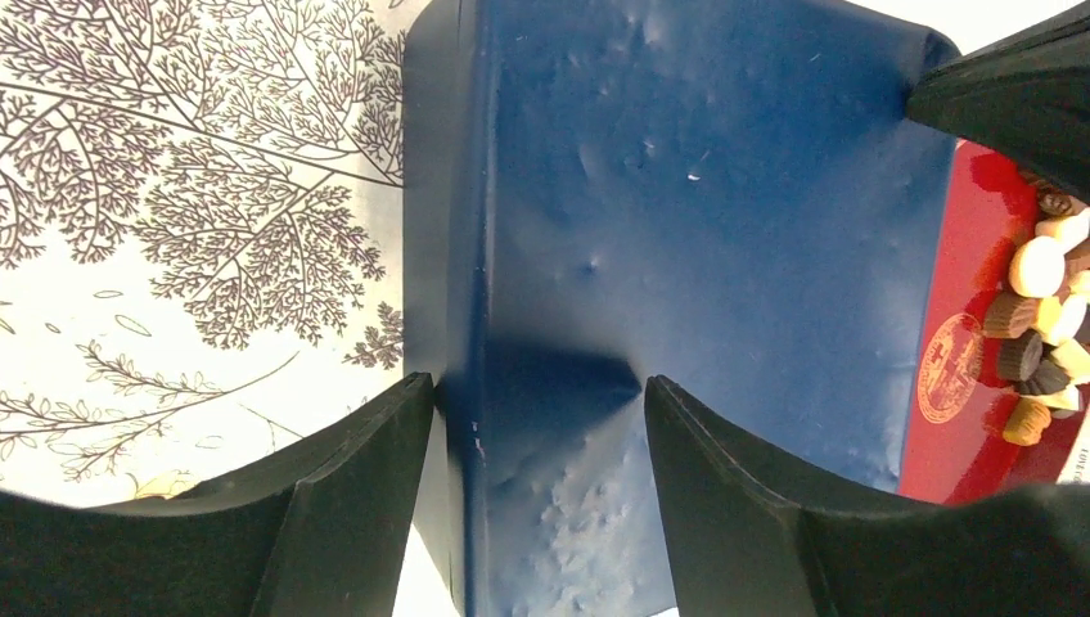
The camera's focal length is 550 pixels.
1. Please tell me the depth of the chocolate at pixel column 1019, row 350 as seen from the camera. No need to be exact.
Looks like 34 centimetres.
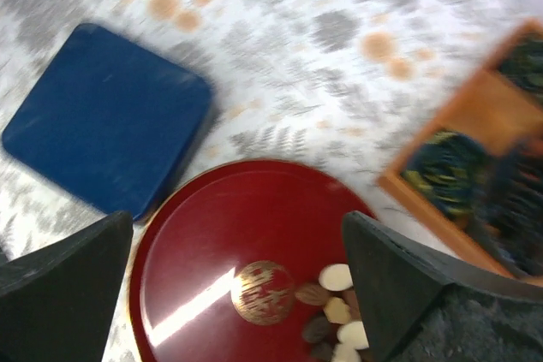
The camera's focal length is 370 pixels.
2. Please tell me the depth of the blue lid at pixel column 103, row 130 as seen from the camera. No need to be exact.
Looks like 40 centimetres.
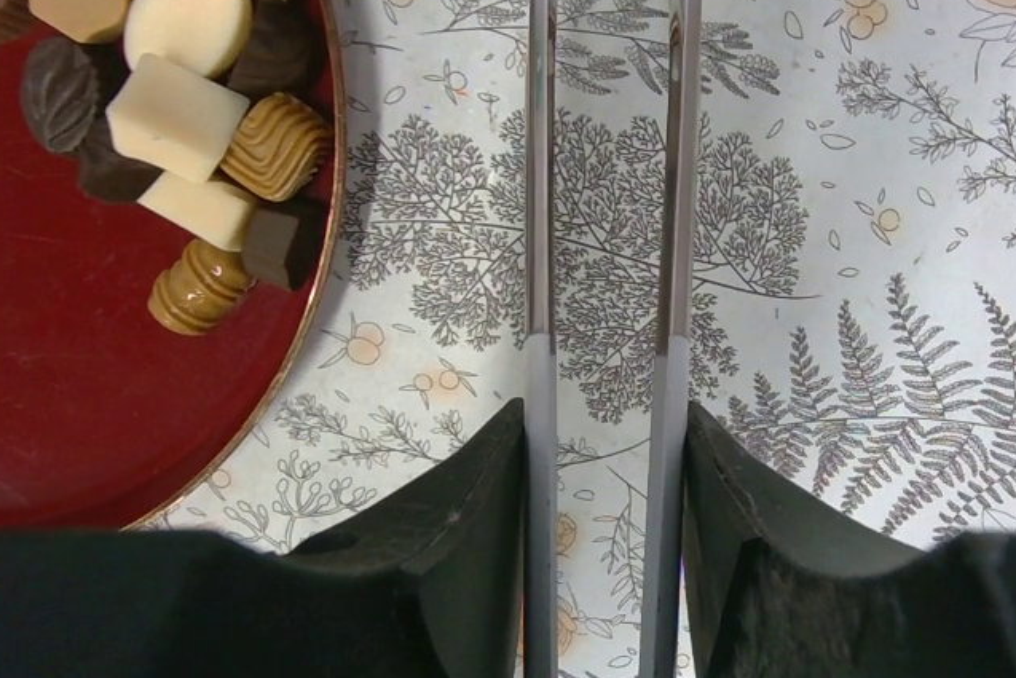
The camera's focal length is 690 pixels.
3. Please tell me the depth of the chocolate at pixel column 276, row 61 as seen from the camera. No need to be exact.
Looks like 19 centimetres.
